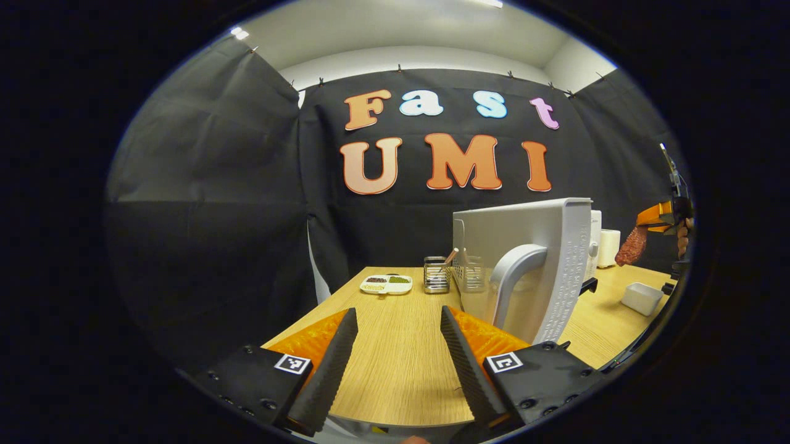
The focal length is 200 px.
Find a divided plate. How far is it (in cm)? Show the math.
Location: (386, 284)
Edge pixels: (360, 284), (412, 284)
Size in the image = 412 - 360 = 52 px
Physical size ≈ 16.6 cm
Distance from the camera = focal length * physical size / size in the image = 200 * 16.6 / 52 = 63.8 cm
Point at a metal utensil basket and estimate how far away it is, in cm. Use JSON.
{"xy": [436, 274], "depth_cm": 56.7}
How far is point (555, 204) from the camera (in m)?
0.112
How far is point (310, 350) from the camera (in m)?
0.082
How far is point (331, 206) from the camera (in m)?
1.021
